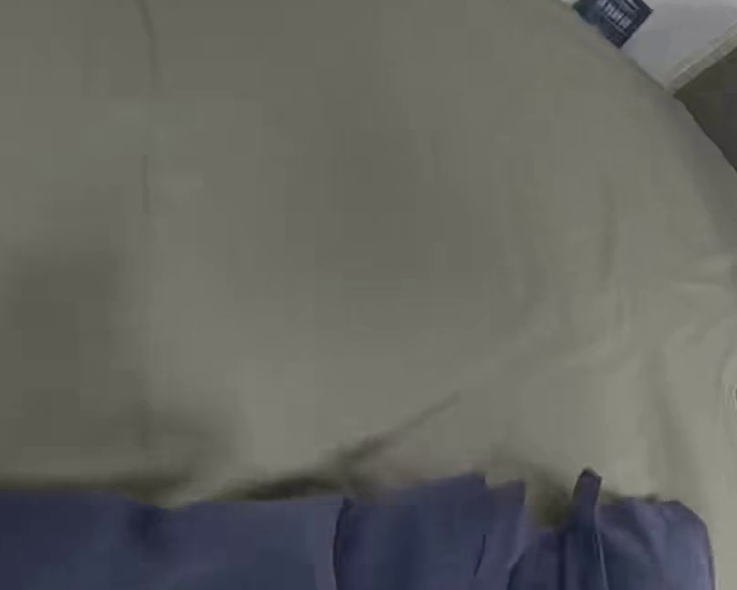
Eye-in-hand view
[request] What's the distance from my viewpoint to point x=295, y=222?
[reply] 9.7 in.
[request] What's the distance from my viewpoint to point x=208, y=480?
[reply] 6.6 in.
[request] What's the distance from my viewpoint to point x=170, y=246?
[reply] 8.0 in.
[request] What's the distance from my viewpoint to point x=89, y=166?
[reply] 7.9 in.
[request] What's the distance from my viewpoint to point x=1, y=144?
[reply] 7.2 in.
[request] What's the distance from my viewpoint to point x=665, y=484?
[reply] 13.5 in.
